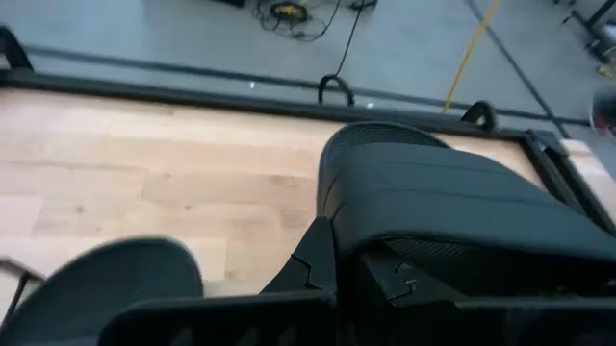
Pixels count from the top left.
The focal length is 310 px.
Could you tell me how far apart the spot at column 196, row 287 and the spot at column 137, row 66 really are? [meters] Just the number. 1.72
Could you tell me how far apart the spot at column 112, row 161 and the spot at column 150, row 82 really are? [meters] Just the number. 1.44
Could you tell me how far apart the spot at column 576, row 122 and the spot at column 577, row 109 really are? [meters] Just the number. 0.21
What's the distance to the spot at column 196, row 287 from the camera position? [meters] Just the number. 0.31
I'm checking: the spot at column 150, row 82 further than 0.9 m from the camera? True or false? True
